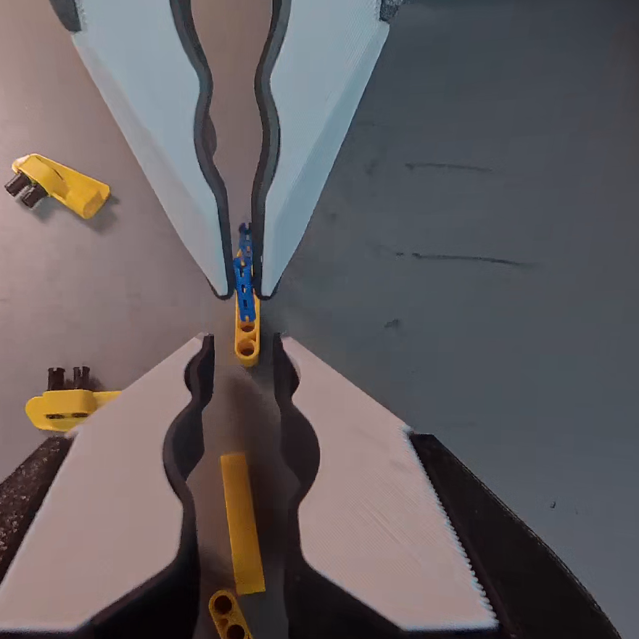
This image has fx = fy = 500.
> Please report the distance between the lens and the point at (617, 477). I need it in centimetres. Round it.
16 centimetres
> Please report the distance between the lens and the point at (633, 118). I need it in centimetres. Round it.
22 centimetres
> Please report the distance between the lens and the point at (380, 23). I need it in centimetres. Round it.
11 centimetres
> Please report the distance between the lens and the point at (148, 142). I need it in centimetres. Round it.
11 centimetres
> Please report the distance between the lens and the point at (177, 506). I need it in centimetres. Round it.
7 centimetres
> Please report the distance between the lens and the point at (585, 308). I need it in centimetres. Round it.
18 centimetres
